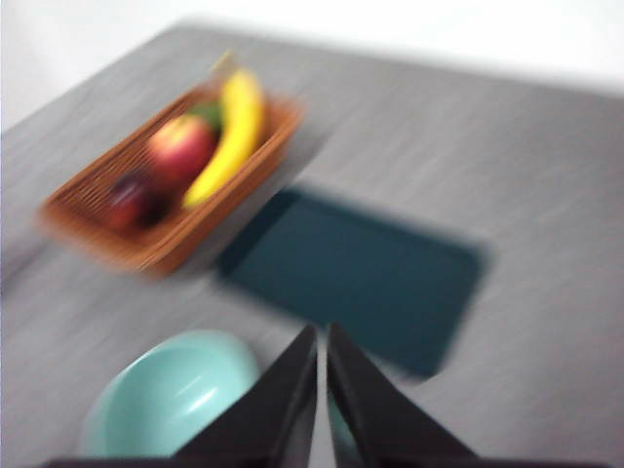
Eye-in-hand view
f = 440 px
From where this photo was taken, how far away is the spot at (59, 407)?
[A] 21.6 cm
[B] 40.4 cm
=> B
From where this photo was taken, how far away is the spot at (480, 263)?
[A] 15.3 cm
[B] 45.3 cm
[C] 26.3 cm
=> B
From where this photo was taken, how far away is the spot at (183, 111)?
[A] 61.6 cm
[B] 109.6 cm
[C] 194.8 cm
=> A
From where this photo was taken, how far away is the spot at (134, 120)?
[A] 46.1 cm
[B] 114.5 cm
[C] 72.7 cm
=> C
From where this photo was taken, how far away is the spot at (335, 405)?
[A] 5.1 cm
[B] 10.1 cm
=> B
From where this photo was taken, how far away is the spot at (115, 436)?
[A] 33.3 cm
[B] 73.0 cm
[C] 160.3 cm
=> A
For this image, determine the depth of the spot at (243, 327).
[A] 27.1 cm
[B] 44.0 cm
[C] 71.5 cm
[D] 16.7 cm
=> B
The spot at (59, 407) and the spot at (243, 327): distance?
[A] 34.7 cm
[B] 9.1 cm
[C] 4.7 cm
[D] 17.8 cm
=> D
